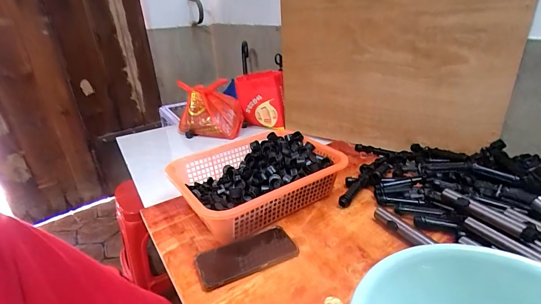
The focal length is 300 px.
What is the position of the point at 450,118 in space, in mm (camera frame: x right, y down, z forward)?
(454, -85, 758)

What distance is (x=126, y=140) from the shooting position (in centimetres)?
107.5

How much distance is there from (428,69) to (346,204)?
0.439m

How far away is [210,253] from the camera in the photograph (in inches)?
20.68

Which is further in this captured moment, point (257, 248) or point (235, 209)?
point (257, 248)

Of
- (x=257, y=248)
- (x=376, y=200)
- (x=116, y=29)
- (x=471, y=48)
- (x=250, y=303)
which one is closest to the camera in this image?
(x=250, y=303)

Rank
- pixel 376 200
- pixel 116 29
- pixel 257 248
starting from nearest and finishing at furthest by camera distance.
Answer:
pixel 257 248, pixel 376 200, pixel 116 29

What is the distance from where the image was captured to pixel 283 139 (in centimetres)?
76.6

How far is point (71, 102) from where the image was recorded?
1661 mm

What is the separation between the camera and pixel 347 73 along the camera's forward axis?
903mm

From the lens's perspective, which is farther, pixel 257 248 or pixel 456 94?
pixel 456 94

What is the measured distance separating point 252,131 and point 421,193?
0.646m

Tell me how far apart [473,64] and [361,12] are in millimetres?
319

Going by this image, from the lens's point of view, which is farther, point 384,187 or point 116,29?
point 116,29

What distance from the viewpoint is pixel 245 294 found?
0.444 metres

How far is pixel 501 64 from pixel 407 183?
354 millimetres

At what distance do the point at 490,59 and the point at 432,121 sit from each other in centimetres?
18.4

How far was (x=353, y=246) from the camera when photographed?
52.3 centimetres

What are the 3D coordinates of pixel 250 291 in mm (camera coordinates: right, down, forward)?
(-31, 208, 447)

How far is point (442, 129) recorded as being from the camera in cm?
77.5

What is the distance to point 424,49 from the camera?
77.4cm

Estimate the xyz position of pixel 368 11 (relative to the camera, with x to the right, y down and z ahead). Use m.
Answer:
(0.277, -0.399, 0.850)

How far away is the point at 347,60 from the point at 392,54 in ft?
0.409
